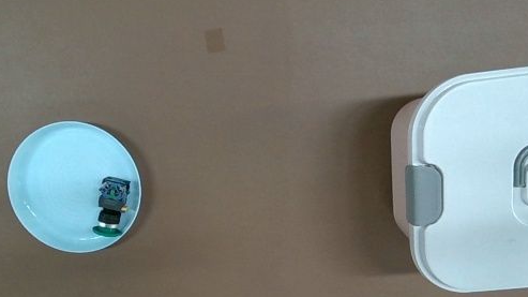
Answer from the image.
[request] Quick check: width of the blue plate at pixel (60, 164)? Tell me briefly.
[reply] 0.182 m
